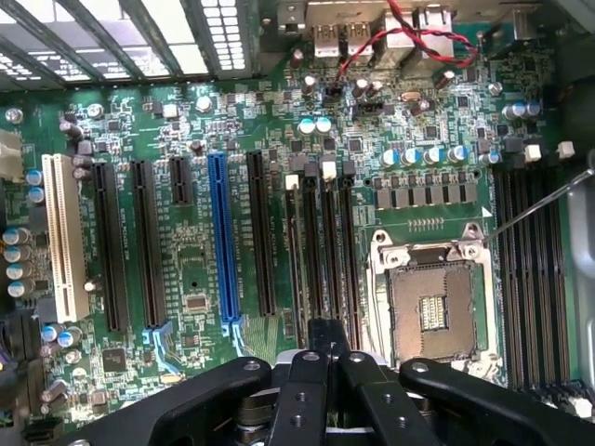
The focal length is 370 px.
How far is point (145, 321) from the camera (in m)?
0.193
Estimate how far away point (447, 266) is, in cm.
21.3
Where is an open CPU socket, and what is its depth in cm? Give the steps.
Pixel: (433, 311)
Opposite edges: (368, 309), (494, 299)
Span in the image = sqrt((494 - 368)^2 + (309 - 299)^2) = 126 px
Actual span ≈ 7.7 cm
Depth = focal length * actual span / span in the image = 370 * 7.7 / 126 = 22.6 cm
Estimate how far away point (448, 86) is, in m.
0.214
